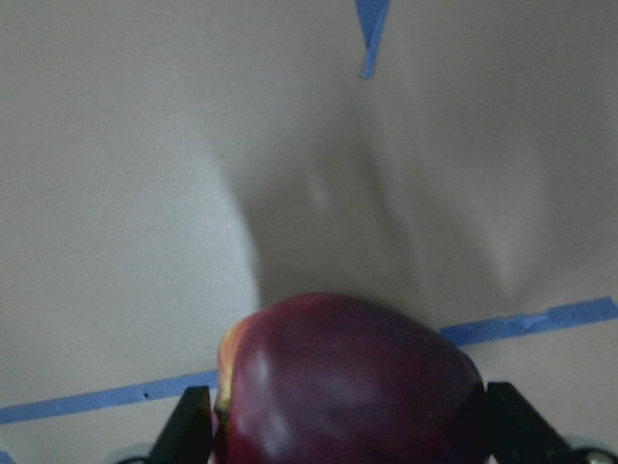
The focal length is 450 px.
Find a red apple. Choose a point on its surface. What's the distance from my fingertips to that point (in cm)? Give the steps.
Where the fingertips would meet: at (344, 393), depth ≈ 16.0 cm
Red apple: at (335, 379), depth ≈ 14.3 cm
Ahead = object depth - fingertip depth = 14.3 - 16.0 = -1.7 cm
Right of the fingertips ≈ -0.4 cm
Down from the fingertips ≈ -1.1 cm
Straight-line distance = sqrt(ahead^2 + right^2 + down^2) = sqrt((-1.7)^2 + (-0.4)^2 + (-1.1)^2) = 2.1 cm
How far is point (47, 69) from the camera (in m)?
0.144
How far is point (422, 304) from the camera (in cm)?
16.3
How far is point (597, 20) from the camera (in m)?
0.120
